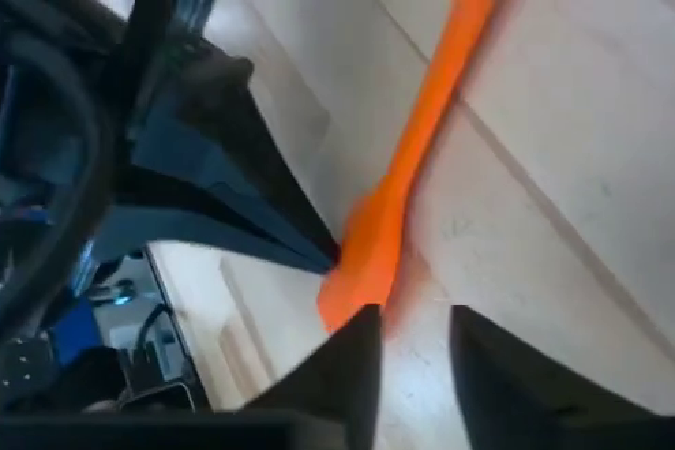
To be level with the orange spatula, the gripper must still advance 0.042 m.
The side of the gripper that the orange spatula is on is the left.
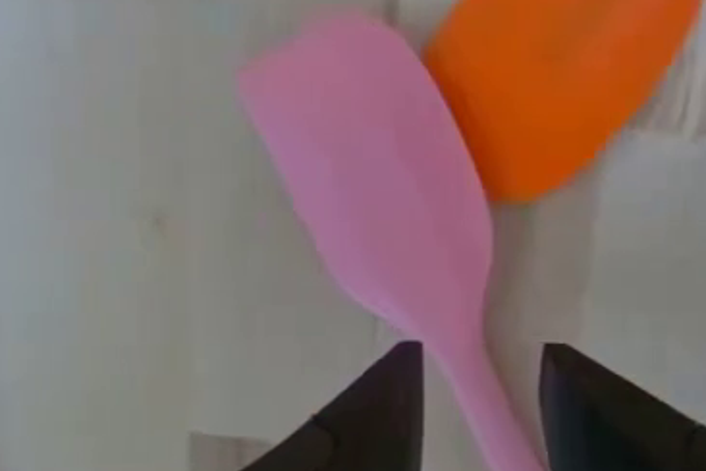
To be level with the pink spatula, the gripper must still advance 0.025 m.
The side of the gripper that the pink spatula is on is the left.
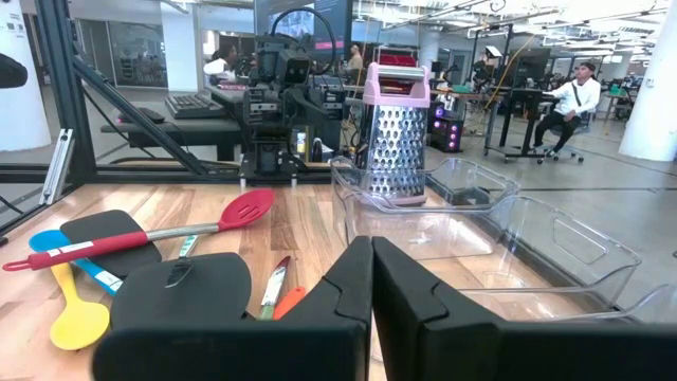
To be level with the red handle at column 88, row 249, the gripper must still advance 0.236 m.
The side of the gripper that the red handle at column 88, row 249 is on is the left.
